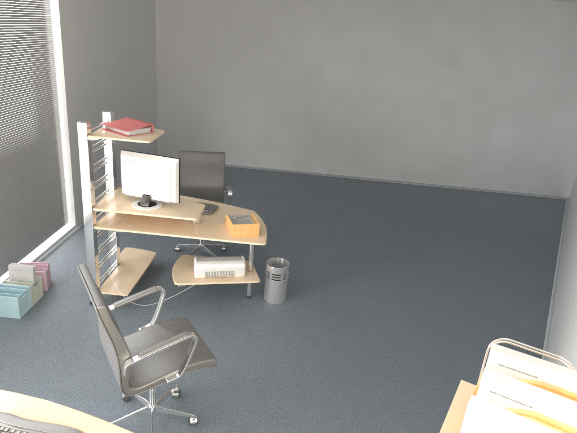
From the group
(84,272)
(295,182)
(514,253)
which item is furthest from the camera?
(295,182)

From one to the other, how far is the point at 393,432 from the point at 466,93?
6121 millimetres

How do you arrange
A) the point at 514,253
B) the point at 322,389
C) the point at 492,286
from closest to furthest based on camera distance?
1. the point at 322,389
2. the point at 492,286
3. the point at 514,253

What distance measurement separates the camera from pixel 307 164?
8440mm

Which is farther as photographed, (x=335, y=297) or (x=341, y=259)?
(x=341, y=259)

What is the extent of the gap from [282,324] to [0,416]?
2435mm

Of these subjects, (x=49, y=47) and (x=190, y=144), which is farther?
(x=190, y=144)

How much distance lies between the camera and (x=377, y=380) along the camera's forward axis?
368 centimetres

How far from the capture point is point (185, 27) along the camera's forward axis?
776cm

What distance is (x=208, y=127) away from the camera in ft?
27.2

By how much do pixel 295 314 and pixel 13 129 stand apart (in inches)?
117

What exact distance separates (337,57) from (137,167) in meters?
4.75

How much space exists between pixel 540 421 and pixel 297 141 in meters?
7.41

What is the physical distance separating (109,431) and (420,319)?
3087mm

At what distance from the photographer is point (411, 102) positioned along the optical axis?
799 cm

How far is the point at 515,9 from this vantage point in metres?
7.42

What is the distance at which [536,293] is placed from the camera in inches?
203

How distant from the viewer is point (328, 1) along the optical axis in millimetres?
7515

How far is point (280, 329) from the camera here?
418cm

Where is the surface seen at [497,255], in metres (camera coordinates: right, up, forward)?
(2.50, -0.46, 5.99)

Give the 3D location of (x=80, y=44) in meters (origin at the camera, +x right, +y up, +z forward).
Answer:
(-2.22, 1.83, 5.33)

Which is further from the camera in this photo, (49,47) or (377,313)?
(49,47)

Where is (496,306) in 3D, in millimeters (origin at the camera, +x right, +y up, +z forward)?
(2006, -874, 4828)
